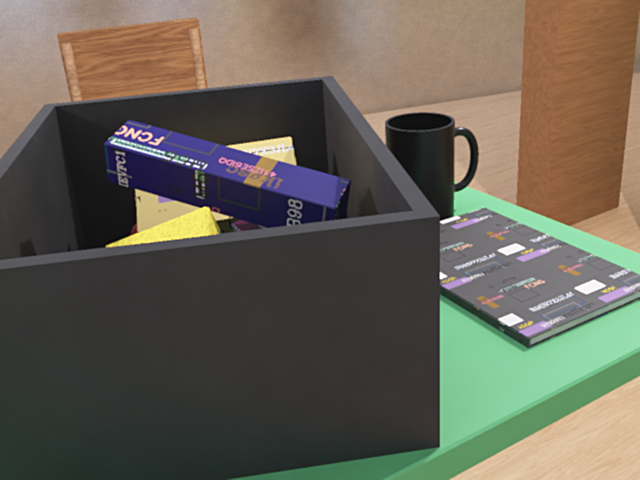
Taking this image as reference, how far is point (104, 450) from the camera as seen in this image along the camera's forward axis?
46.5cm

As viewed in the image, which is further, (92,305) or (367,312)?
(367,312)

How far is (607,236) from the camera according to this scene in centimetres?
263.7

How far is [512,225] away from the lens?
0.799 meters

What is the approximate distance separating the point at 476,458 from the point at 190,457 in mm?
199

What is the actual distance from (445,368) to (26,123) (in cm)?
364.2

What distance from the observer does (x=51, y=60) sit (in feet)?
12.162

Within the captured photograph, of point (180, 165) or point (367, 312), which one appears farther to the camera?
point (180, 165)

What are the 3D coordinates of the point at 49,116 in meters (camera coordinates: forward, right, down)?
(0.725, -0.264, -0.121)

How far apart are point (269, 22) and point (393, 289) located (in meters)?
3.722

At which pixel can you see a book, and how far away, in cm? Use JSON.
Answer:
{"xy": [527, 277], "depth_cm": 69.1}

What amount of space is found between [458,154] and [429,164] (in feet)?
9.312

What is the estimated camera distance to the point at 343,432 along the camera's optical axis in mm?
486

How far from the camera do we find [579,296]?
0.653 metres

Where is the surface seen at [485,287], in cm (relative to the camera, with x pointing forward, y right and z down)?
(68.0, 15.1, 4.3)

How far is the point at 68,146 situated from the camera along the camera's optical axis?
2.531 ft

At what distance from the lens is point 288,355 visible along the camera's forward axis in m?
0.456

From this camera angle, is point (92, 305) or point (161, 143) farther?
point (161, 143)
